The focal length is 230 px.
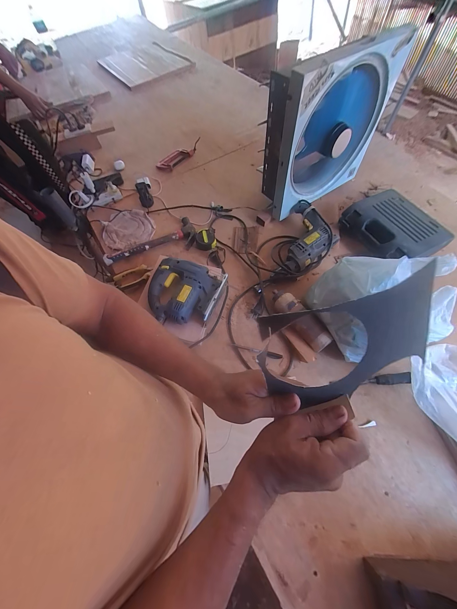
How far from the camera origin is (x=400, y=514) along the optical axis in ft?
1.543

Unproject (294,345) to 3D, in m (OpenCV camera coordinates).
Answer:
(0.182, 0.114, 0.626)

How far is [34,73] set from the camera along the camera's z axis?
1.570 meters

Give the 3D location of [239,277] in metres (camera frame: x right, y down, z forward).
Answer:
(0.035, -0.089, 0.752)

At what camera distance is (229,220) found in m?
0.854

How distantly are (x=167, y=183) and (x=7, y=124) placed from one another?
1406 millimetres

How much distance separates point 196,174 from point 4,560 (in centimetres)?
111.2

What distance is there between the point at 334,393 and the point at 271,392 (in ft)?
0.239

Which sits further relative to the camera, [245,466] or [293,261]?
[293,261]

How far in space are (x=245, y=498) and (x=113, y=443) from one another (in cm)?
14.6

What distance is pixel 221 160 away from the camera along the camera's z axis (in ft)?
3.208

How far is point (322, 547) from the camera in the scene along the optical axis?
1.481ft

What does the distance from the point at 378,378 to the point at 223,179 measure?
2.975 feet

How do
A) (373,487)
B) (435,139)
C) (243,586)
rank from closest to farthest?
(373,487), (243,586), (435,139)

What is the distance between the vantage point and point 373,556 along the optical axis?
0.443 meters

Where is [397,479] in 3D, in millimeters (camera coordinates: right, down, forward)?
(370, 383, 495)

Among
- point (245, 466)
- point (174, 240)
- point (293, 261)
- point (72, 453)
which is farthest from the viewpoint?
point (174, 240)

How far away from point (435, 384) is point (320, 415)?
1.436ft

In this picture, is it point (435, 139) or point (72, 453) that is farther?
point (435, 139)

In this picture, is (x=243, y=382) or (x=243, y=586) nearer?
(x=243, y=382)

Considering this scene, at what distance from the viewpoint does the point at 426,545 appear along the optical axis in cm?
44.9

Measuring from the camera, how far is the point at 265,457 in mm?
240

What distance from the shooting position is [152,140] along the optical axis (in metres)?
1.130
